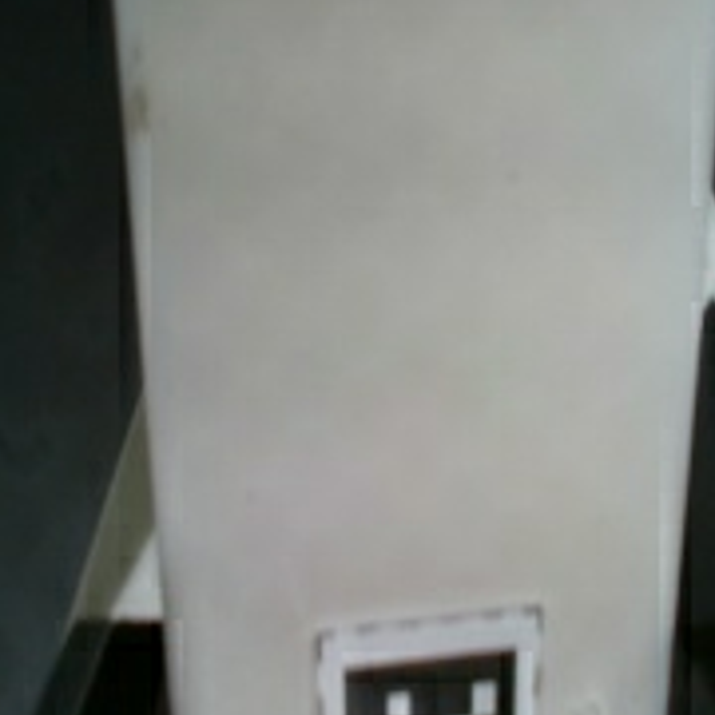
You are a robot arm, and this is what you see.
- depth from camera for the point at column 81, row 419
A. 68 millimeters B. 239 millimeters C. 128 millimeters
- B
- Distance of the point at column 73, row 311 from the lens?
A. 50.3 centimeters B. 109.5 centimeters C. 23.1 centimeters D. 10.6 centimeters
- C
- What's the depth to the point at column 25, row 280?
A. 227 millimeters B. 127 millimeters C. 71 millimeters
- A
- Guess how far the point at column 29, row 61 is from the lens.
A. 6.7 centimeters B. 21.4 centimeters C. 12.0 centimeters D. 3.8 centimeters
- B
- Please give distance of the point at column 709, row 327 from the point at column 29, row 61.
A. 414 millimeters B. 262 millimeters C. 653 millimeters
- B
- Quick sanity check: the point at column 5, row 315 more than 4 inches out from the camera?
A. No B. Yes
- B
